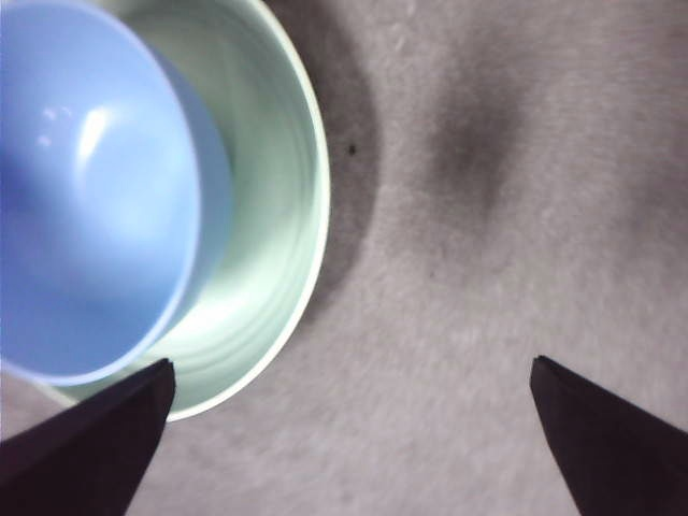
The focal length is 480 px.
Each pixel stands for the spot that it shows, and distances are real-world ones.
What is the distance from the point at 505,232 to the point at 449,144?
0.129 feet

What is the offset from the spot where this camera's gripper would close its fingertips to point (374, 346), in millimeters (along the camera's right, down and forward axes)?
(8, 8, 78)

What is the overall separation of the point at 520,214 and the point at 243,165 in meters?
0.117

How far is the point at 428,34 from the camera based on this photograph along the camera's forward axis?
0.182m

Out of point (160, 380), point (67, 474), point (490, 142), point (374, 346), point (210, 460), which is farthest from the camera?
point (210, 460)

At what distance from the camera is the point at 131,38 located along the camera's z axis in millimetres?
153

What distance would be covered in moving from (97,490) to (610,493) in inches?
3.82

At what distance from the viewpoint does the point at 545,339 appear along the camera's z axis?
0.180 m

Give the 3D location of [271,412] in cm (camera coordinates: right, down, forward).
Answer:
(-3.7, 7.0, 21.9)

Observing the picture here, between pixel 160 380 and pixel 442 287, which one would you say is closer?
pixel 160 380

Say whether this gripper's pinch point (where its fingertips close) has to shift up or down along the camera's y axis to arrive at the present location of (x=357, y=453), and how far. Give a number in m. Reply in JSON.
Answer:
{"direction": "down", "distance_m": 0.054}

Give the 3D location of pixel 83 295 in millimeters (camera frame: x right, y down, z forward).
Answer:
(-120, 17, 217)

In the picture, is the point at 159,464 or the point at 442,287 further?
the point at 159,464

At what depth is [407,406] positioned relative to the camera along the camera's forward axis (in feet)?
0.652

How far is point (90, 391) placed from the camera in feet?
0.736

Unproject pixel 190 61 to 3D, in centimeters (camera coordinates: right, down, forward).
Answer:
(-7.1, -8.6, 21.4)

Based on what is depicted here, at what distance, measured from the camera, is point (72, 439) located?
85mm

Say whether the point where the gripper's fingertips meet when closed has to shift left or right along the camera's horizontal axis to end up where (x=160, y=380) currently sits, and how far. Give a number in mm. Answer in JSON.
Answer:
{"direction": "left", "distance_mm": 47}

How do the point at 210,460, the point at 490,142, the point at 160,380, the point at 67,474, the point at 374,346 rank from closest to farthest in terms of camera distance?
the point at 67,474 → the point at 160,380 → the point at 490,142 → the point at 374,346 → the point at 210,460

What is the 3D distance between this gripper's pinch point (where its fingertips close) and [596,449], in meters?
0.055

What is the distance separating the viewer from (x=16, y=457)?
78 mm

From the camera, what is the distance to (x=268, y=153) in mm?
206

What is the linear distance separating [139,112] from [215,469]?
0.170 metres

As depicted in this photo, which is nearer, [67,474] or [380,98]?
[67,474]

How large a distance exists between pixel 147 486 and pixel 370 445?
0.401 ft

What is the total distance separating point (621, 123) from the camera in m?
0.166

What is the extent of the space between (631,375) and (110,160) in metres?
0.236
